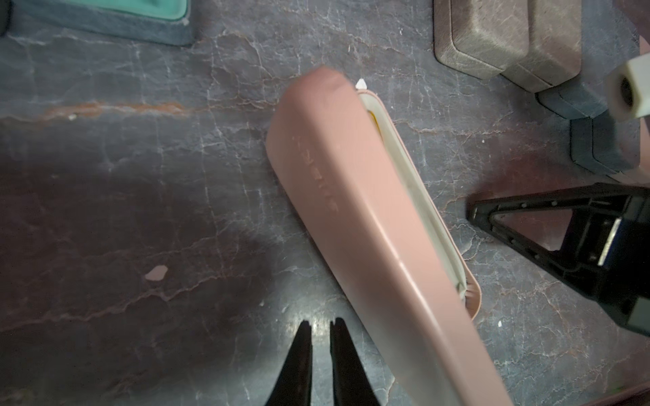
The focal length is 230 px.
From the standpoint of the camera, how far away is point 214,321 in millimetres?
116

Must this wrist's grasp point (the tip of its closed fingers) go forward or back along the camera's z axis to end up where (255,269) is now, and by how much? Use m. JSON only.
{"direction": "forward", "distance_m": 0.030}

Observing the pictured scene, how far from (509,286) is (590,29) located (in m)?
0.24

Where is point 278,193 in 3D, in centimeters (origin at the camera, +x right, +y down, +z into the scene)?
(-2.5, -0.5, 13.2)

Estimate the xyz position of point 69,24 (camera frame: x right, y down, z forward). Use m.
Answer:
(-0.111, -0.073, 0.100)

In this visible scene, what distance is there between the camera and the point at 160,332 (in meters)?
0.11

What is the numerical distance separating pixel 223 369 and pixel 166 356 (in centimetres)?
2.7

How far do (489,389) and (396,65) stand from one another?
0.18 m

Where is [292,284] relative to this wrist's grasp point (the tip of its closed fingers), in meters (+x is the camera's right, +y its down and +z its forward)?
(-0.017, -0.006, 0.037)

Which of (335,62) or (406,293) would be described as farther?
(335,62)

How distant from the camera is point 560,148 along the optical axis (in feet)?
0.82

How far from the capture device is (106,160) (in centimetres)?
10.4

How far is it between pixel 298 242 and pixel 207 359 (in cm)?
7.1

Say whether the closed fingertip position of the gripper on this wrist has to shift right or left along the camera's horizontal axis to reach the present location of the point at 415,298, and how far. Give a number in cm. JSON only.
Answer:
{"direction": "right", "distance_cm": 2.6}

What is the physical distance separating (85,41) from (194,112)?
5.1 centimetres

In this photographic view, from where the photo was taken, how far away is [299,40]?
0.470 feet

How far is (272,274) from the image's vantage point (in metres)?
0.13

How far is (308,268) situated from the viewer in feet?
0.45

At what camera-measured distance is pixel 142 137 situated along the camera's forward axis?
110mm

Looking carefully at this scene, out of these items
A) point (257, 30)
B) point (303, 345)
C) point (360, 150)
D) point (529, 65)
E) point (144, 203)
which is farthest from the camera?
point (529, 65)

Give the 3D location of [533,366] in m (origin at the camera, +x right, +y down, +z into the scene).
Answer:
(0.193, 0.141, 0.207)

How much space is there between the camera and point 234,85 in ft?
0.42

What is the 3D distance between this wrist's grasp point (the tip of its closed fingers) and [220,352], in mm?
60

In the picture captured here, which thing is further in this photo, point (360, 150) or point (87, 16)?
point (87, 16)

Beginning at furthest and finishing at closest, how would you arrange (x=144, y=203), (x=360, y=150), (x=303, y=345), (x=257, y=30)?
(x=257, y=30), (x=144, y=203), (x=303, y=345), (x=360, y=150)

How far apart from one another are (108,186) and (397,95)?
18.1cm
